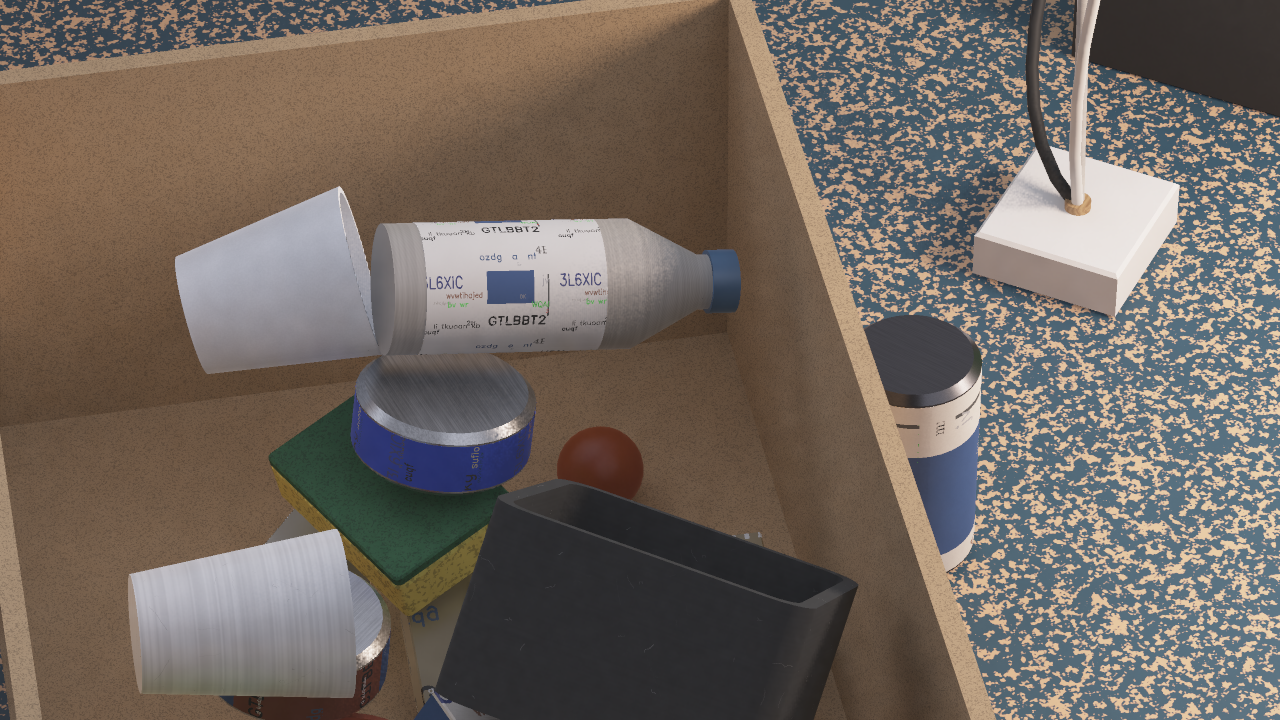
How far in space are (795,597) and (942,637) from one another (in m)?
0.118

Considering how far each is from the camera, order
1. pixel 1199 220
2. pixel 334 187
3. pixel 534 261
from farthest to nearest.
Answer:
pixel 1199 220 → pixel 334 187 → pixel 534 261

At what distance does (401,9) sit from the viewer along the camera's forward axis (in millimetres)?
2905

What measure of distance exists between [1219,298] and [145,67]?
0.585 m

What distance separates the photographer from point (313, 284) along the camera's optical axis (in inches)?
95.73

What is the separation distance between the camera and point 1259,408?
2651 millimetres

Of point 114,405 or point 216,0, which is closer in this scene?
point 114,405

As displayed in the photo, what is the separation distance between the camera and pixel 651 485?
2.606 meters

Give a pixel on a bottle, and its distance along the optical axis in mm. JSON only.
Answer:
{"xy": [537, 285], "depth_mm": 2423}

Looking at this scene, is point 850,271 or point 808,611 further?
point 850,271

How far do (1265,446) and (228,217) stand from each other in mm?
531

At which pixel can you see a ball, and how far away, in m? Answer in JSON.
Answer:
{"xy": [602, 461], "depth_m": 2.563}

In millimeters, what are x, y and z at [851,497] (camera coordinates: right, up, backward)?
(97, -63, -2391)

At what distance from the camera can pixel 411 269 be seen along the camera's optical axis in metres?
2.411

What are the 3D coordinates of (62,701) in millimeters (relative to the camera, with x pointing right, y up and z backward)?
(-275, -163, -2495)

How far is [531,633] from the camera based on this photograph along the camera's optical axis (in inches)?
86.25

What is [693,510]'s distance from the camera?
259.2 cm

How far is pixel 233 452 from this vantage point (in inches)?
103.42

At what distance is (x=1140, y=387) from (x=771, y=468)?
0.659ft
